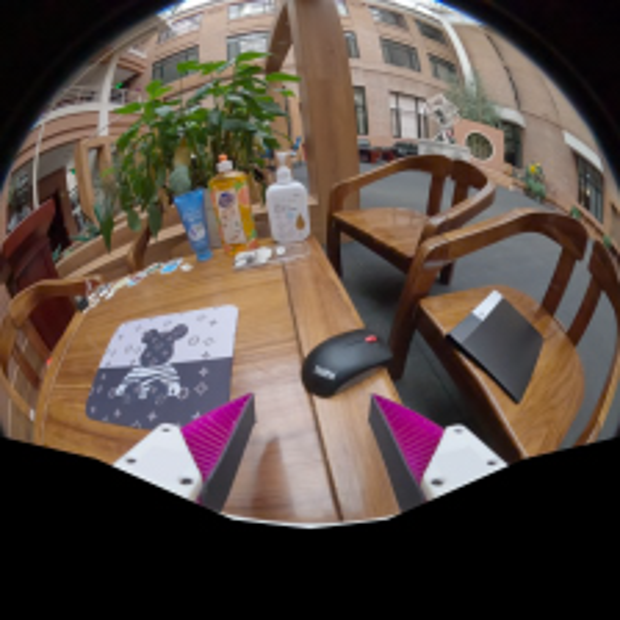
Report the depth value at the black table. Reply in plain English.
I don't see any black table in this image.
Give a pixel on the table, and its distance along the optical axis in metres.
(278,305), 0.36 m
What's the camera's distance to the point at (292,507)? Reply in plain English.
Along the camera's viewing axis, the point at (292,507) is 0.15 m out.
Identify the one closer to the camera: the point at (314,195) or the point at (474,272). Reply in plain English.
Looking at the point at (314,195) and the point at (474,272), the camera sits closer to the point at (474,272).
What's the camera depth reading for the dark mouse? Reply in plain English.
The depth of the dark mouse is 0.24 m.
